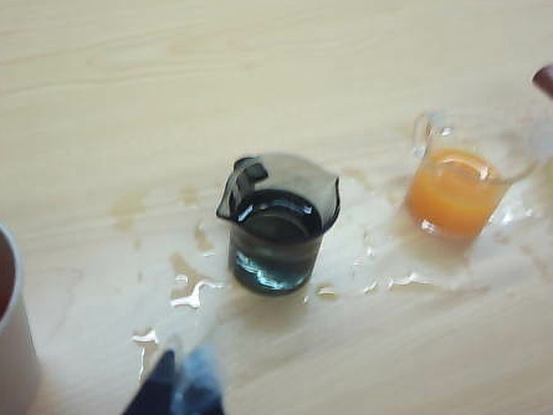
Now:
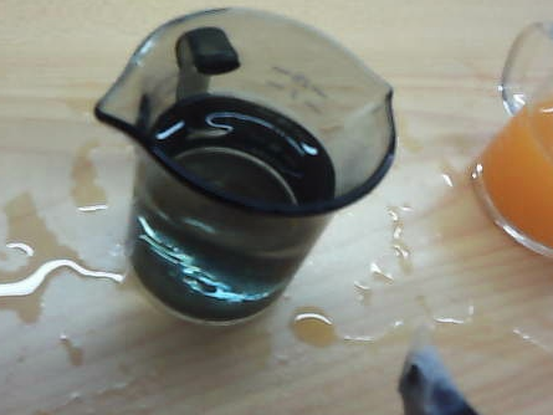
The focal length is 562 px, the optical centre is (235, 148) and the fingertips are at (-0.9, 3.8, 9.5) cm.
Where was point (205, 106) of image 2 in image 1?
[256, 197]
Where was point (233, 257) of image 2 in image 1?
[281, 265]
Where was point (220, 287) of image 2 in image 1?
[278, 281]
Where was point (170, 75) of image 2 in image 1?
[239, 186]
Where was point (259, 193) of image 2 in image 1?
[288, 233]
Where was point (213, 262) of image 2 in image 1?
[272, 270]
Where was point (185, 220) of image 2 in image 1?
[258, 252]
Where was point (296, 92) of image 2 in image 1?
[296, 184]
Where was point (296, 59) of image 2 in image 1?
[294, 169]
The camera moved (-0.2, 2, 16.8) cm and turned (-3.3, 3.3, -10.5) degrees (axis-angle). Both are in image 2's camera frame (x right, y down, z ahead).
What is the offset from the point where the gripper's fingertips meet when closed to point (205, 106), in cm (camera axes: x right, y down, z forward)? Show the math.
In image 1: (256, 197)
Lens distortion: small
Without the rotation = (256, 197) rotated by (3.3, -3.3, 10.5) degrees = (217, 165)
Disparity in y = 165 - 106 = 59 px
Pixels from centre = 165 - 148 = 17 px
Depth = (focal length * move down - pixels from centre * move ahead) / disparity = (562 * 2 - 17 * 16.8) / 59 = (1124 - 285.6) / 59 = 838.4 / 59 = 14.2 cm
Right of the camera = (x - centre x) * depth / focal length = (205 - 235) * 14.2 / 562 = -0.8 cm
Down from the camera = (y - centre y) * depth / focal length = (106 - 148) * 14.2 / 562 = -1.1 cm
Offset = (right, down, depth) - fingertips = (-0.8, -1.1, 14.2) - (-0.9, 3.8, 9.5) = (0.1, -4.9, 4.7) cm
Between the fingers? no
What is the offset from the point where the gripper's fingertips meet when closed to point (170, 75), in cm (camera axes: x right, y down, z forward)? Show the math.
In image 1: (239, 186)
Lens distortion: small
Without the rotation = (239, 186) rotated by (3.3, -3.3, 10.5) degrees = (203, 151)
Disparity in y = 151 - 75 = 76 px
Pixels from centre = 151 - 148 = 3 px
Depth = (focal length * move down - pixels from centre * move ahead) / disparity = (562 * 2 - 3 * 16.8) / 76 = (1124 - 50.4) / 76 = 1073.6 / 76 = 14.1 cm
Right of the camera = (x - centre x) * depth / focal length = (170 - 235) * 14.1 / 562 = -1.6 cm
Down from the camera = (y - centre y) * depth / focal length = (75 - 148) * 14.1 / 562 = -1.8 cm
Offset = (right, down, depth) - fingertips = (-1.6, -1.8, 14.1) - (-0.9, 3.8, 9.5) = (-0.7, -5.6, 4.6) cm
Between the fingers? no
